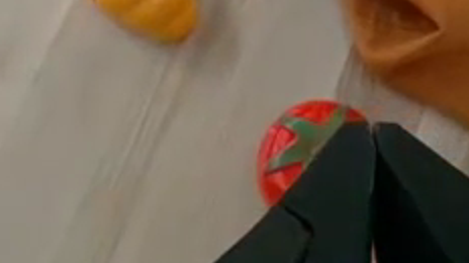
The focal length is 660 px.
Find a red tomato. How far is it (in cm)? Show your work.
Pixel: (306, 126)
Edges: (258, 177), (338, 103)
Span in the image = √((338 - 258)² + (177 - 103)²) = 109 px
True span ≈ 4.5 cm
Depth = focal length × true span / span in the image = 660 × 4.5 / 109 = 27.2 cm
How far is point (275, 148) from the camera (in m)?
0.265
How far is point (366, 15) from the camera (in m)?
0.315
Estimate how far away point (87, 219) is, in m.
0.295
